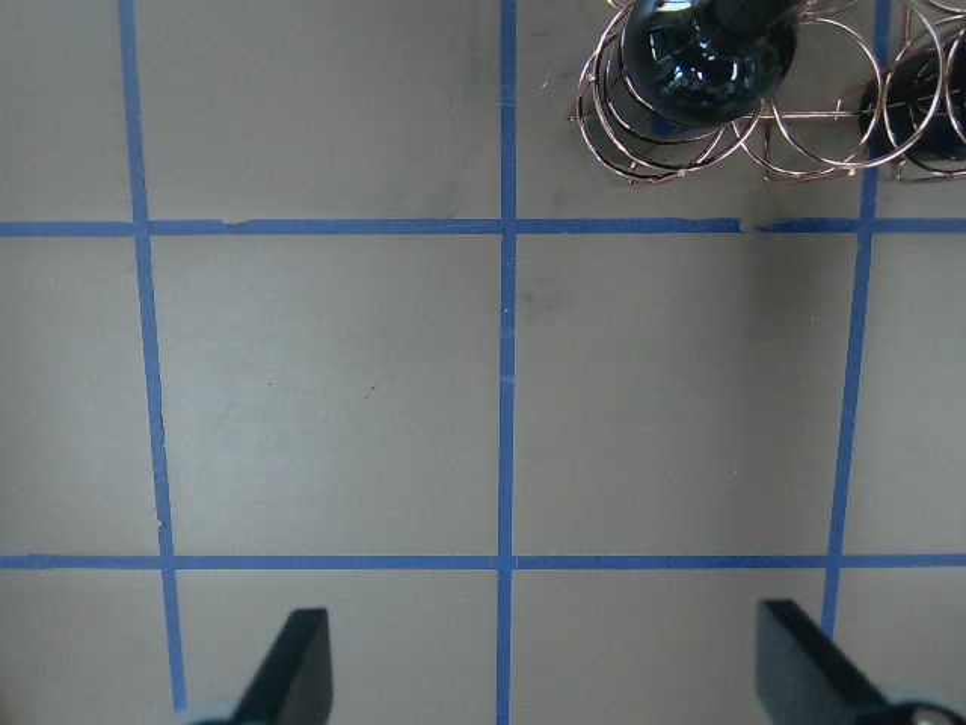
Operator: Operator question: is the bottle @ [702, 61] to the gripper's left in this view? Answer yes or no.
Robot: No
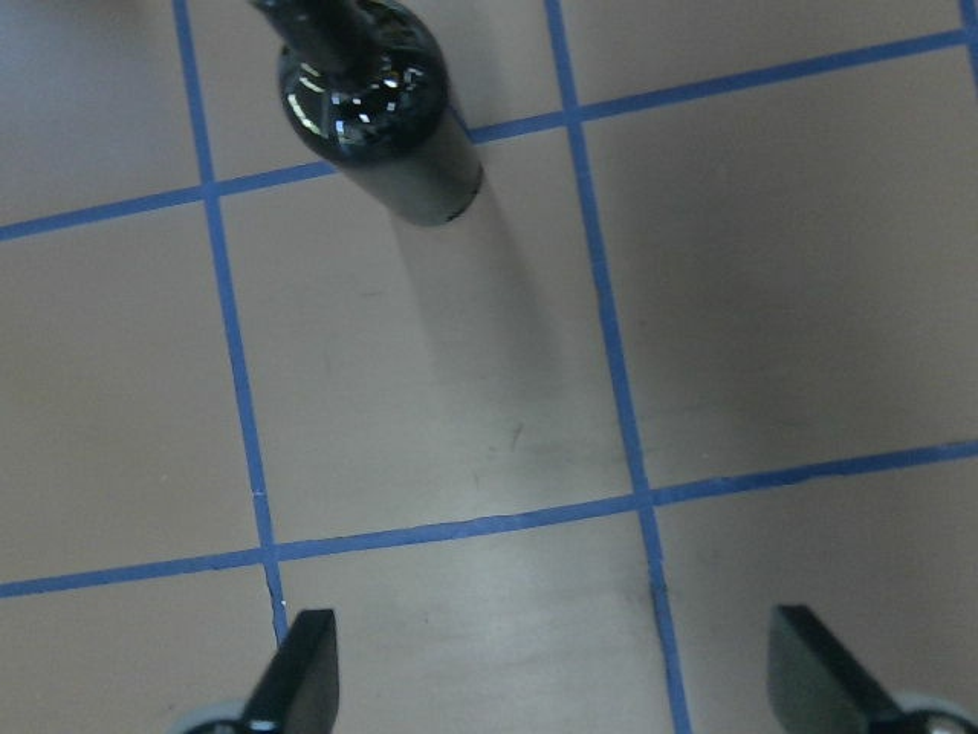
Operator: Operator question: is the bottle to the gripper's left in this view? Answer yes or no.
Robot: Yes
